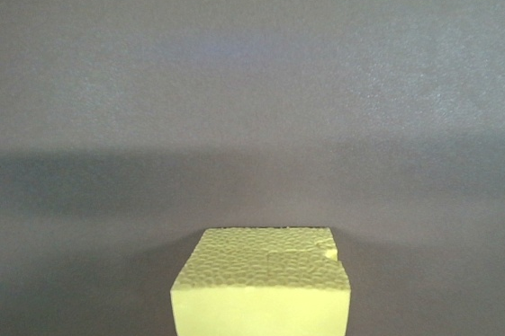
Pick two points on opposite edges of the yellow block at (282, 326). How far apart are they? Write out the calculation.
Actual span: about 5.3 cm
Endpoints: (175, 326), (345, 326)
Span in the image = 345 - 175 = 170 px
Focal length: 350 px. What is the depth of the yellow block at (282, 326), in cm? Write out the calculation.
Distance = focal length * actual span / span in the image = 350 * 5.3 / 170 = 10.9 cm
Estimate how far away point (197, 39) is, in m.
0.15
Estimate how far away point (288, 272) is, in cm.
11.6
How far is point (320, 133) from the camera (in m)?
0.16
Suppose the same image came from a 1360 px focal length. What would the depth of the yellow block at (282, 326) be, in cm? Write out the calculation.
Distance = focal length * actual span / span in the image = 1360 * 5.3 / 170 = 42.4 cm
